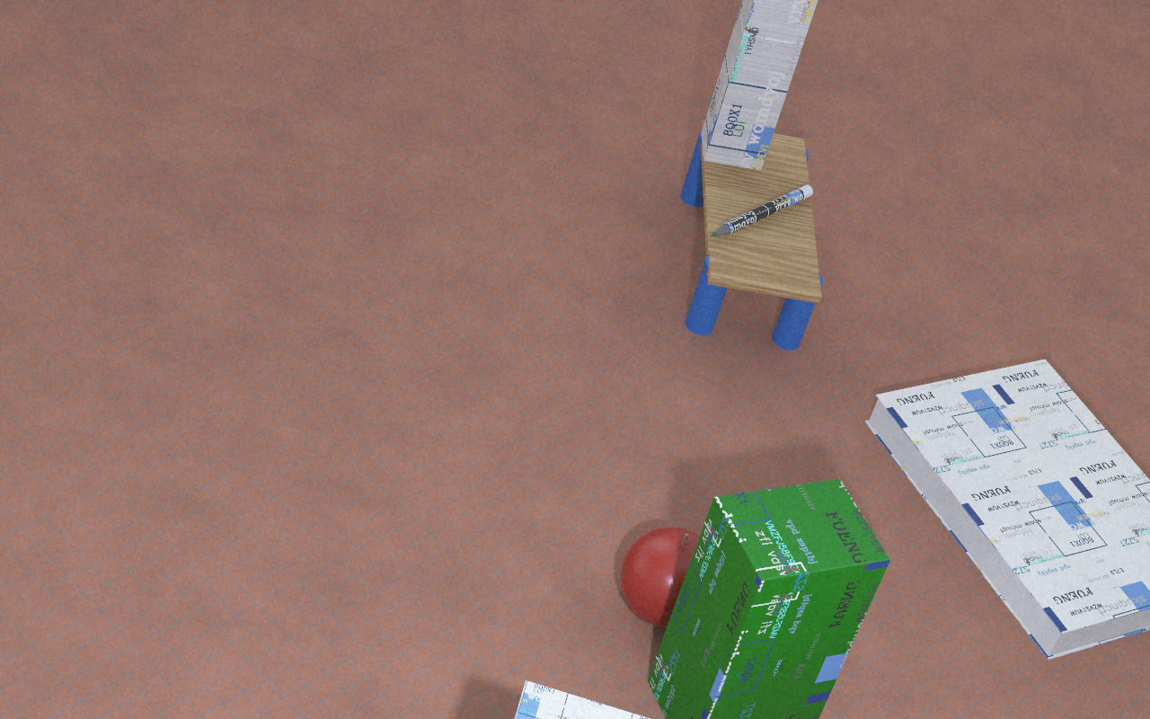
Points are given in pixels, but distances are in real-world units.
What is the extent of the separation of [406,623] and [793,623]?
9.71 inches

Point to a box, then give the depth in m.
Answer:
[768, 605], 1.191 m

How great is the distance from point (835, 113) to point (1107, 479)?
0.460 meters

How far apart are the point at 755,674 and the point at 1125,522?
37.3cm

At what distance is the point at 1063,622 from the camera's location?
1.395m

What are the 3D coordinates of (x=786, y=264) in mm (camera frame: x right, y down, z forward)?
(152, -68, 1557)

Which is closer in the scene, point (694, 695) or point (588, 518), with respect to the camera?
point (694, 695)

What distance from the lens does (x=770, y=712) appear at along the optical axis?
1.271 metres

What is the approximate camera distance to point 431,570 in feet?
4.428

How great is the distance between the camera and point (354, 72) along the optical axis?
1.728 metres

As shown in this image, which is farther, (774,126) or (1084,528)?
(774,126)

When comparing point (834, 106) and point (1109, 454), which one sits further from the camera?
point (834, 106)

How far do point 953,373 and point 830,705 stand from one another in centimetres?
35.9

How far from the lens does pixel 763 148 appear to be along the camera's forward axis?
1.623 m

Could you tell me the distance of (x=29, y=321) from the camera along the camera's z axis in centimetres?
143.8

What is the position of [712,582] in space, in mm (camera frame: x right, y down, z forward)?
(78, 126, 1225)

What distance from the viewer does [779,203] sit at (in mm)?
1596

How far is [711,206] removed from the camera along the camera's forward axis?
5.218ft
